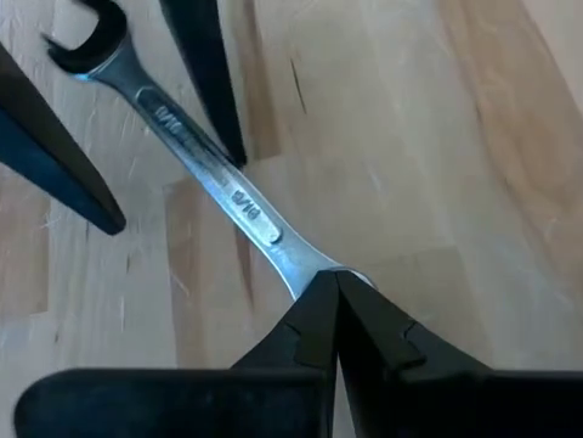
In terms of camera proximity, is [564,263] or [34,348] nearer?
[564,263]

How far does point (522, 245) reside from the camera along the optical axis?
87 millimetres

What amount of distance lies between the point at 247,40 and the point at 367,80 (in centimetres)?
3.8

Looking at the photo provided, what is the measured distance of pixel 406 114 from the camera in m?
0.100

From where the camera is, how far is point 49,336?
107mm

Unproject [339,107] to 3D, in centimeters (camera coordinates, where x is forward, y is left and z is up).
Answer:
(10.5, -1.3, 3.0)

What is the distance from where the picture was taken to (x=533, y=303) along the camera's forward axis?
0.084m

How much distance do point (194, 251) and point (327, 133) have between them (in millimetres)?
47

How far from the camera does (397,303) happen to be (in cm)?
9.1

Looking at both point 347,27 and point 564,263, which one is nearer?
point 564,263

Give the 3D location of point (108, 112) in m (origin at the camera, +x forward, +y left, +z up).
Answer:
(0.121, 0.056, 0.032)

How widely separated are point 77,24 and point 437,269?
137 millimetres

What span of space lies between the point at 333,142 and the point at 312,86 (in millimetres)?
18

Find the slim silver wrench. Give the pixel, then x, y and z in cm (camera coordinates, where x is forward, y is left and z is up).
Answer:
(205,164), at (10.7, 2.3, 1.5)

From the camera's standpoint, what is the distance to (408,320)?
74 mm

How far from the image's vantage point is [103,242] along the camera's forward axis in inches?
4.35

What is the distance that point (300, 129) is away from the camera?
10.6cm

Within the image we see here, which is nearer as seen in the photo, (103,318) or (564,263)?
(564,263)
